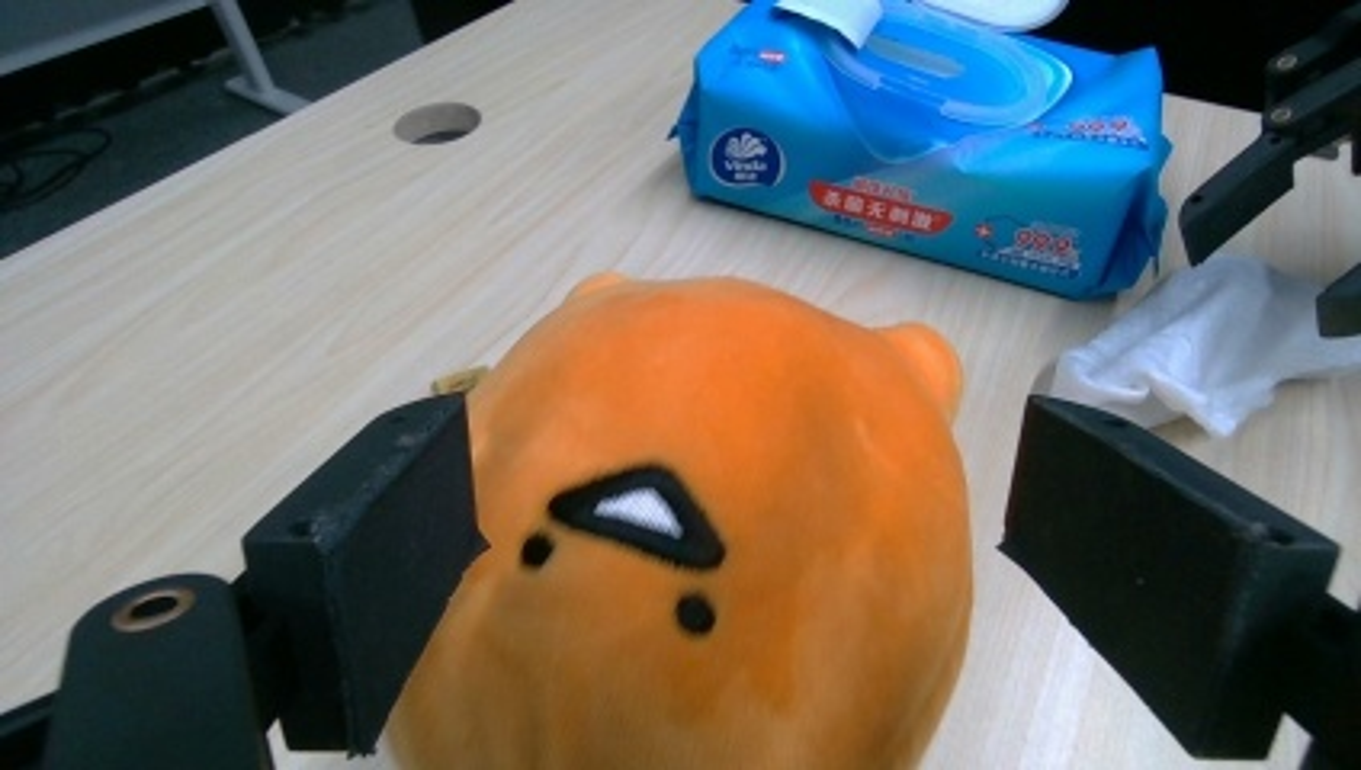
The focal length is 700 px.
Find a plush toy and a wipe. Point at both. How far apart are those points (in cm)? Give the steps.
Plush toy: pixel (707, 617), depth ≈ 10.0 cm
Wipe: pixel (1192, 357), depth ≈ 23.3 cm
Gap across the image ≈ 17.5 cm
Depth gap = 23.3 − 10.0 = 13.3 cm
Distance = √(gap across the image² + depth gap²) = √(17.5² + 13.3²) = 22.0 cm
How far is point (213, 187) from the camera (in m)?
0.356
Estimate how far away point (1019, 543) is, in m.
0.098
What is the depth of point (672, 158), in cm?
36.7
